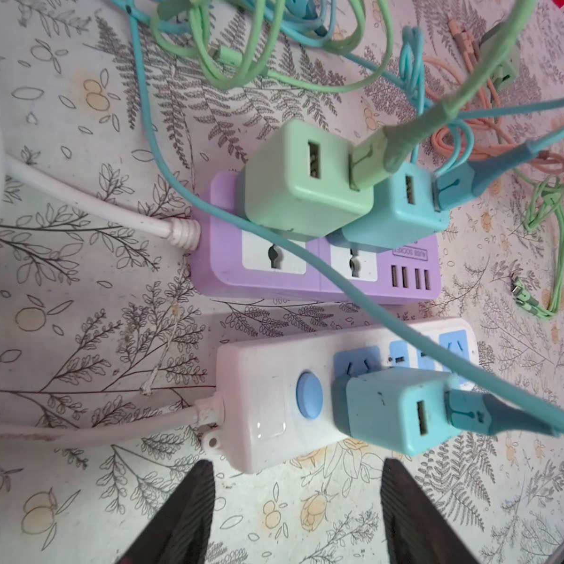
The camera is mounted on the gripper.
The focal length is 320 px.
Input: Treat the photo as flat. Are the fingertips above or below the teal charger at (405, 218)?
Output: Below
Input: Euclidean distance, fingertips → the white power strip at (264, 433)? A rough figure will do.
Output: Approximately 4 centimeters
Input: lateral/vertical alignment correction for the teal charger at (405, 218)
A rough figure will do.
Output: 5 centimeters right, 6 centimeters up
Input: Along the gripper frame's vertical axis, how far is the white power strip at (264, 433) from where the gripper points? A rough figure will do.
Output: 2 centimeters down
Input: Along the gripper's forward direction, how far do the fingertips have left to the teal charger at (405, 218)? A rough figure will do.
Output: Approximately 7 centimeters
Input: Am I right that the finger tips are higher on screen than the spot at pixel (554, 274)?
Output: No
